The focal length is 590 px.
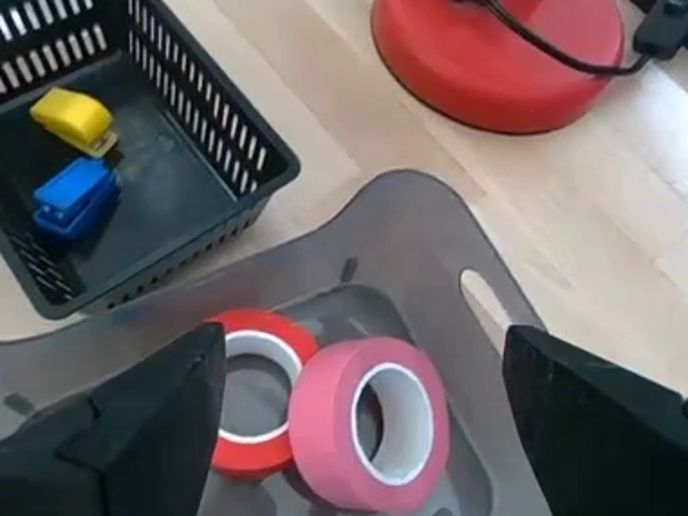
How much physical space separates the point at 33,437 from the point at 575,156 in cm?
32.7

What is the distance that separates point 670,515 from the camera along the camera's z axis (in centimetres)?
6.7

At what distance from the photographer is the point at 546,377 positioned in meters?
0.09

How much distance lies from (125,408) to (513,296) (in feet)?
0.81

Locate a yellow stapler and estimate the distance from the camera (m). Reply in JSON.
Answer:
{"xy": [71, 114], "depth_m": 0.265}

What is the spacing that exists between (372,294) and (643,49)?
0.24 meters

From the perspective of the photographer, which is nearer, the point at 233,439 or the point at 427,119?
the point at 233,439

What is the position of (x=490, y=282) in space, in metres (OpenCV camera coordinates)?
(0.071, 0.012, 0.292)

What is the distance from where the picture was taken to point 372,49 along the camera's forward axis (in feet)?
1.13

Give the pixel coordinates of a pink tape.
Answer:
(367,423)

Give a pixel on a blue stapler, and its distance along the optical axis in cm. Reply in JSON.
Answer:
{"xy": [74, 195], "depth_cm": 24.8}

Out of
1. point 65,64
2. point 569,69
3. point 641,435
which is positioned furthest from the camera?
point 569,69

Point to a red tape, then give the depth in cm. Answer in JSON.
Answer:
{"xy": [255, 392], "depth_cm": 23.9}

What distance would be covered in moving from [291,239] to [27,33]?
0.523 feet

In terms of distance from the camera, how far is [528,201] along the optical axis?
0.32 metres

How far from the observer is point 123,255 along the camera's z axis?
26.3 centimetres

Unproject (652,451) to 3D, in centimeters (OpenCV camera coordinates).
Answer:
(3.5, 2.2, 6.9)

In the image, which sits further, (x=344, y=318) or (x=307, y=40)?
(x=307, y=40)

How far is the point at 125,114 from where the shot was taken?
29.5cm

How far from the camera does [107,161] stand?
28.2 cm

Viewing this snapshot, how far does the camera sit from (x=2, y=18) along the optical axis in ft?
0.85
